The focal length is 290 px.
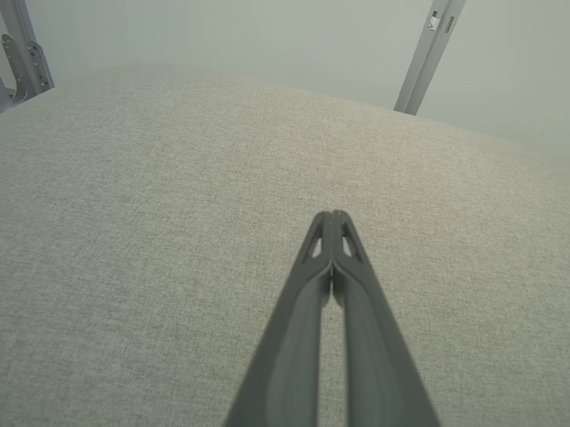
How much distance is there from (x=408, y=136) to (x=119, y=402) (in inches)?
14.22

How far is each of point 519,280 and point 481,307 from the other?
0.051 m

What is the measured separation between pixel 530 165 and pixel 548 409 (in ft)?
1.048

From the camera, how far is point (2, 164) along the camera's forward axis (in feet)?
0.783

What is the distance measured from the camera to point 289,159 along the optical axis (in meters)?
0.276

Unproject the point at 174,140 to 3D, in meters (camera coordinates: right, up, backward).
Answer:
(-0.101, 0.067, -0.279)

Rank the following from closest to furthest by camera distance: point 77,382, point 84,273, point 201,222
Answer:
1. point 77,382
2. point 84,273
3. point 201,222

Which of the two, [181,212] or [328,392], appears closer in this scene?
[328,392]

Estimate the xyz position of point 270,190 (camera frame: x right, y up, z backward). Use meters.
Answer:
(-0.012, 0.019, -0.245)

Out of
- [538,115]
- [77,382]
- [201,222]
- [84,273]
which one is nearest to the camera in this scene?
[77,382]

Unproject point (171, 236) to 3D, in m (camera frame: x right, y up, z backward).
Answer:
(-0.075, -0.015, -0.206)

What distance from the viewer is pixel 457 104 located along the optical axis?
65.9 centimetres

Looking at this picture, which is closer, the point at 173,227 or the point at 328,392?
the point at 328,392

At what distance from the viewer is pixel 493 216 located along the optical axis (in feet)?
0.832

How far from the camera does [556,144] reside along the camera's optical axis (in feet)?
2.194

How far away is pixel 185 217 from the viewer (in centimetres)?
21.7

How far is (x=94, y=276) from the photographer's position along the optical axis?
0.183 metres

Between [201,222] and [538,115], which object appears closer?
[201,222]

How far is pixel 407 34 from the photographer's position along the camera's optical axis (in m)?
0.587

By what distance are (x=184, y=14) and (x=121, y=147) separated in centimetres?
53.0

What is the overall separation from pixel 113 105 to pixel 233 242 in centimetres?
22.2

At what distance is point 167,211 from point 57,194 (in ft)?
0.258

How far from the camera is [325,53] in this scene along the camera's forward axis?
0.640 metres
